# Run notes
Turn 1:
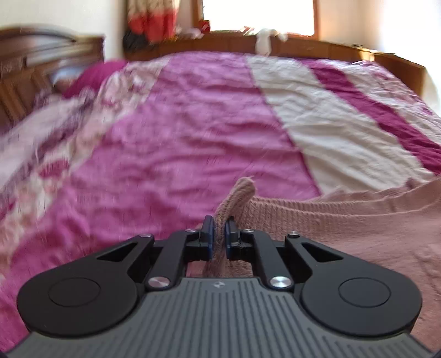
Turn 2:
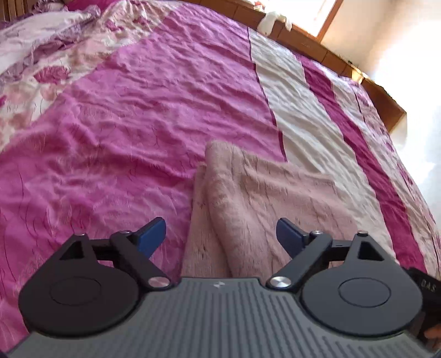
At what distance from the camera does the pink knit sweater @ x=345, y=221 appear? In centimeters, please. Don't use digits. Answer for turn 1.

Nineteen centimetres

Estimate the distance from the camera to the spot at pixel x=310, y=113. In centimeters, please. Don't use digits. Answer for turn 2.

Fifty-six centimetres

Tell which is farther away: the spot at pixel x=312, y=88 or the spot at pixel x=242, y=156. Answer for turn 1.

The spot at pixel x=312, y=88

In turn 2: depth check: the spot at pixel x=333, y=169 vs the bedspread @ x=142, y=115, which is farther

The spot at pixel x=333, y=169

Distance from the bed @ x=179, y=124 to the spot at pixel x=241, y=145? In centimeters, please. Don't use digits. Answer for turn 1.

Nineteen centimetres

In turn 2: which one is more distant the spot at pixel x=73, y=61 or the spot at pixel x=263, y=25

The spot at pixel x=263, y=25

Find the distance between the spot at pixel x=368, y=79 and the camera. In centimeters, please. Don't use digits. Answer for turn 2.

One hundred sixty-six centimetres

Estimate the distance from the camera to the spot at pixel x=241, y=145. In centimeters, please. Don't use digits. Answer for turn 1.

Thirty-six centimetres

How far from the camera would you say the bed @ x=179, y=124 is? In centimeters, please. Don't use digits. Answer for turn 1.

Forty-seven centimetres

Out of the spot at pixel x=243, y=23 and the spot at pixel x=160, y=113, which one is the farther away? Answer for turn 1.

The spot at pixel x=243, y=23

